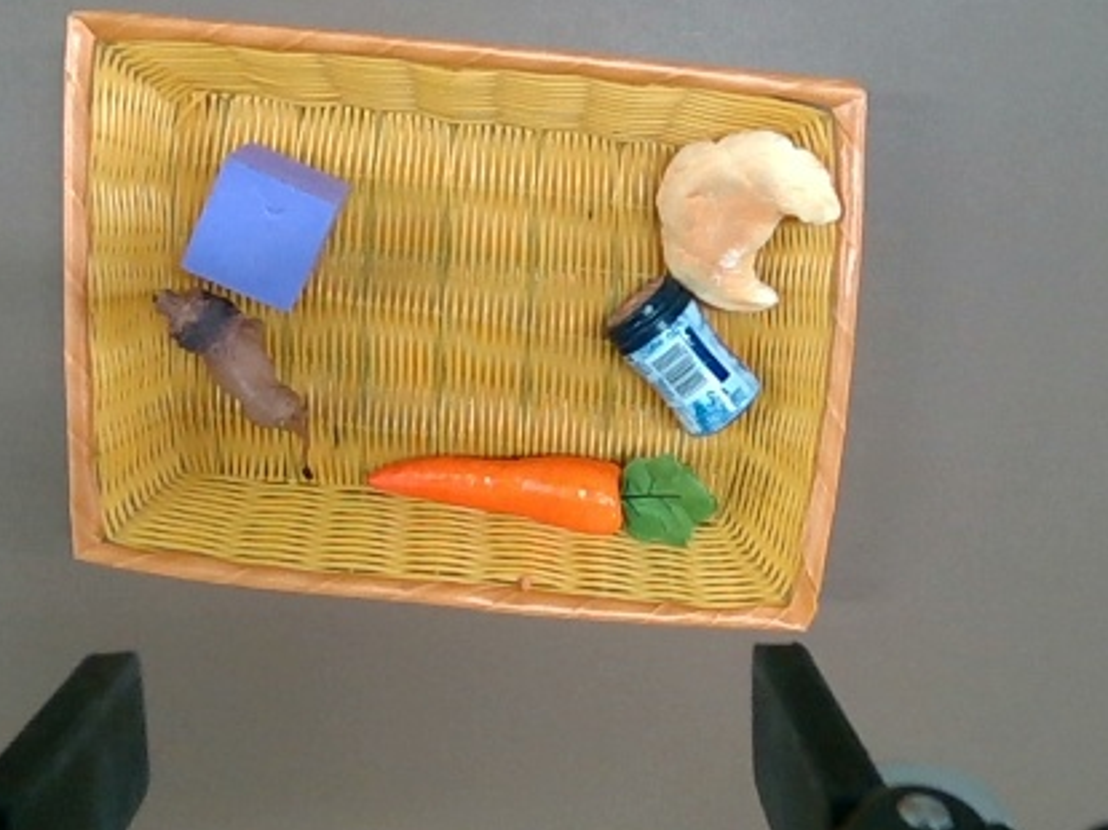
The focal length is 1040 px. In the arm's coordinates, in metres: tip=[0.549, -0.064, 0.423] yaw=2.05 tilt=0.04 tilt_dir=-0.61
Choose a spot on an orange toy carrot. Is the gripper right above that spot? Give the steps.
Orange toy carrot: at (571, 493)
Going straight down, the gripper lands at: (520, 291)
Error right in the picture ≈ 0.027 m
Error up in the picture ≈ -0.108 m
Picture right, in the arm's axes = (cos(yaw), sin(yaw)) = (cos(2.05), sin(2.05)) = (-0.461, 0.887)
Picture up, in the arm's axes = (-sin(yaw), cos(yaw)) = (-0.887, -0.461)
Move = error right × picture right + error up × picture up = 0.027 × (-0.461, 0.887) + (-0.108) × (-0.887, -0.461) = (0.083, 0.074) m
Target = tip + move = (0.549, -0.064) + (0.083, 0.074) = (0.632, 0.010) m
Distance to move = √(0.083² + 0.074²) = 0.111 m
Lined up (within 0.02 m)? 0.111 ≥ 0.02, so no
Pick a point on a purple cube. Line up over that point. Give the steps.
Purple cube: at (274, 207)
Going straight down, the gripper lands at: (520, 291)
Error right in the picture ≈ -0.118 m
Error up in the picture ≈ 0.052 m
Picture right, in the arm's axes = (cos(yaw), sin(yaw)) = (cos(2.05), sin(2.05)) = (-0.461, 0.887)
Picture up, in the arm's axes = (-sin(yaw), cos(yaw)) = (-0.887, -0.461)
Move = error right × picture right + error up × picture up = -0.118 × (-0.461, 0.887) + 0.052 × (-0.887, -0.461) = (0.008, -0.129) m
Target = tip + move = (0.549, -0.064) + (0.008, -0.129) = (0.557, -0.193) m
Distance to move = √(0.008² + (-0.129)²) = 0.129 m
Already lined up (within 0.02 m)? 0.129 ≥ 0.02, so no
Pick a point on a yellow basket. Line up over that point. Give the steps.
Yellow basket: at (504, 167)
Going straight down, the gripper lands at: (520, 291)
Error right in the picture ≈ -0.007 m
Error up in the picture ≈ 0.068 m
Picture right, in the arm's axes = (cos(yaw), sin(yaw)) = (cos(2.05), sin(2.05)) = (-0.461, 0.887)
Picture up, in the arm's axes = (-sin(yaw), cos(yaw)) = (-0.887, -0.461)
Move = error right × picture right + error up × picture up = -0.007 × (-0.461, 0.887) + 0.068 × (-0.887, -0.461) = (-0.057, -0.038) m
Target = tip + move = (0.549, -0.064) + (-0.057, -0.038) = (0.492, -0.102) m
Distance to move = √((-0.057)² + (-0.038)²) = 0.069 m
Already lined up (within 0.02 m)? 0.069 ≥ 0.02, so no
